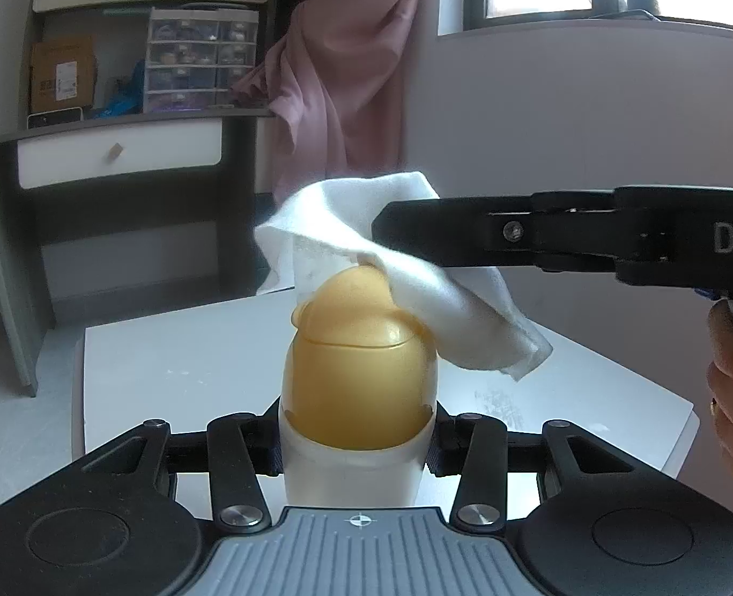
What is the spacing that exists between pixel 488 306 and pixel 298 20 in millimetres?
1303

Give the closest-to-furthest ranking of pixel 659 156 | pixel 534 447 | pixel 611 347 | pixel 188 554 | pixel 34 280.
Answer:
pixel 188 554
pixel 534 447
pixel 659 156
pixel 611 347
pixel 34 280

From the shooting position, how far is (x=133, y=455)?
7.7 centimetres

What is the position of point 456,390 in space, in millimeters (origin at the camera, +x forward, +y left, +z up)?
(285, -66, -67)

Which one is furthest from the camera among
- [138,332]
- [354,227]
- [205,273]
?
[205,273]

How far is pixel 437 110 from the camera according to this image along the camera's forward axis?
974 millimetres

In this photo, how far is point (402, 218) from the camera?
112 millimetres

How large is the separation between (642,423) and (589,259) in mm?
240

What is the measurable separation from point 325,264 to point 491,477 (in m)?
0.070

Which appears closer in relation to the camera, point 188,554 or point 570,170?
point 188,554

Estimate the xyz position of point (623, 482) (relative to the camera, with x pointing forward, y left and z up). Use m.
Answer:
(0.061, -0.050, -0.036)

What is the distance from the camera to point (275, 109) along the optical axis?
963mm

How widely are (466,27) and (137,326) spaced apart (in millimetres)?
1101

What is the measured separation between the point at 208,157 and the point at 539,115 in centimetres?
79.8

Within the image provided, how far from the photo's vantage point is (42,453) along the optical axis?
0.675m

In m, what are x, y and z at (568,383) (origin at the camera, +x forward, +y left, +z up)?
(0.297, -0.165, -0.069)

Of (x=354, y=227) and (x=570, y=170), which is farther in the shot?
(x=570, y=170)

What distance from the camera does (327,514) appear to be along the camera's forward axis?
0.197ft

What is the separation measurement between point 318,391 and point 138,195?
1493mm

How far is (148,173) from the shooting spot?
2.951 feet

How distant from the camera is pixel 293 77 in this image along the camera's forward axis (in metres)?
1.040

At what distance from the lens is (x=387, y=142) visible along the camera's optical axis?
1.090 meters

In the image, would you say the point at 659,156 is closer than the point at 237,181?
Yes
